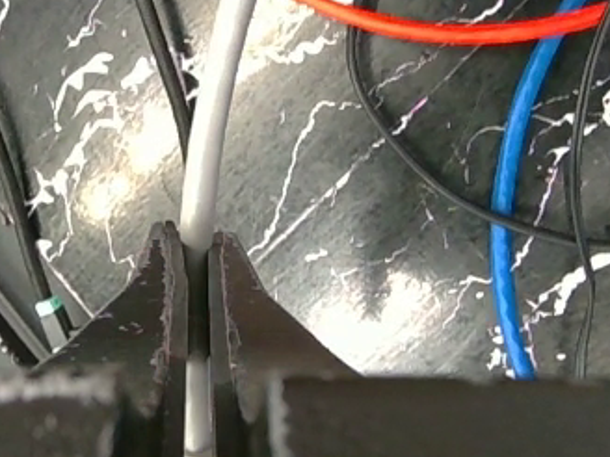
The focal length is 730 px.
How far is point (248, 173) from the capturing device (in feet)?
0.904

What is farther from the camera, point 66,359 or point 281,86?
point 281,86

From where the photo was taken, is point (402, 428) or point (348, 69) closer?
point (402, 428)

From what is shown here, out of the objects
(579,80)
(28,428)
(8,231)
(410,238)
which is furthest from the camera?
(8,231)

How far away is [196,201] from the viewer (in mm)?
127

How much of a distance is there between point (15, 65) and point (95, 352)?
249mm

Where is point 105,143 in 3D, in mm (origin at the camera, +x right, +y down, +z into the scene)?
(-82, -34, 289)

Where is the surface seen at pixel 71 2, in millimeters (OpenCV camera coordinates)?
(-96, -93, 283)

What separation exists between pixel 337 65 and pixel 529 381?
0.234 metres

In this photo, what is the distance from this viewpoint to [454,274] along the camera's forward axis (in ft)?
0.860

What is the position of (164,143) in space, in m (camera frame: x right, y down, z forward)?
(-0.055, -0.033, 0.282)

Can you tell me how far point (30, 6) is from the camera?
28.8cm

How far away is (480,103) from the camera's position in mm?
251

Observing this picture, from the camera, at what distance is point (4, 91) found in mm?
298

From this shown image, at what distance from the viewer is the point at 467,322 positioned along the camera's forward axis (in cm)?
26.4

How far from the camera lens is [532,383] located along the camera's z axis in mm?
37

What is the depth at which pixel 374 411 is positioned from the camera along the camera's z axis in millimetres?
35

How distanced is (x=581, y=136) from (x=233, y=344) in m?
0.183

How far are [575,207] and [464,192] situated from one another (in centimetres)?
3.5

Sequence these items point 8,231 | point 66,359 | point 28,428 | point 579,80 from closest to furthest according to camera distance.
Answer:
point 28,428 → point 66,359 → point 579,80 → point 8,231

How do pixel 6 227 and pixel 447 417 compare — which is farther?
pixel 6 227

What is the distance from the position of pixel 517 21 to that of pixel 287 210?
0.103 m

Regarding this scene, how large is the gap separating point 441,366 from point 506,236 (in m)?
0.052
